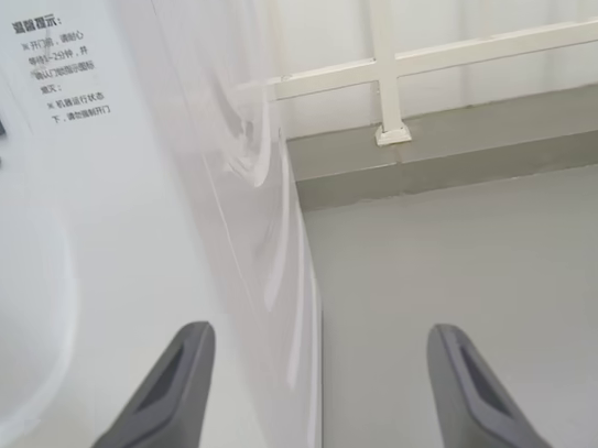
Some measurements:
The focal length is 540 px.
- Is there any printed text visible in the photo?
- Yes, there is.
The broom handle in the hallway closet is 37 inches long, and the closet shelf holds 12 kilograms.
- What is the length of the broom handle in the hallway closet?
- 37 inches
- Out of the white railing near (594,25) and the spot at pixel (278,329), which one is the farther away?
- The white railing near (594,25).
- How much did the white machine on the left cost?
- The photo doesn't show its price, so I can't tell.
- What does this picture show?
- A white machine with Chinese text and a clear plastic film stands at the left, next to a grey floor and a white railing, with two dark gripper fingers at the bottom.
